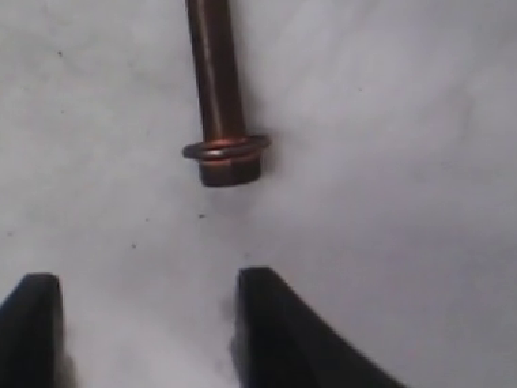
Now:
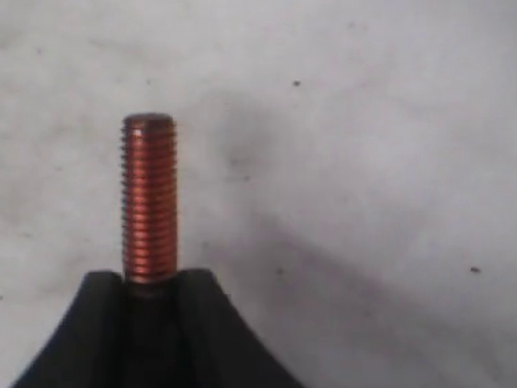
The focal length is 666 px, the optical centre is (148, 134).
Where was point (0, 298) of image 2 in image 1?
out of view
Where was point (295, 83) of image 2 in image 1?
out of view
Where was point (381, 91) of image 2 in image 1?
out of view
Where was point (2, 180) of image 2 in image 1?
out of view
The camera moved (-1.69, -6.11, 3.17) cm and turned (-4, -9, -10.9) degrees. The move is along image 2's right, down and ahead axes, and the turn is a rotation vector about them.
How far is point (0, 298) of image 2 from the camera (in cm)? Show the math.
Match in image 1: out of view, so can't triangulate
Depth ≈ 16.5 cm
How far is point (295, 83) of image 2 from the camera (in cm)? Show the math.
Match in image 1: out of view, so can't triangulate
Depth ≈ 12.7 cm
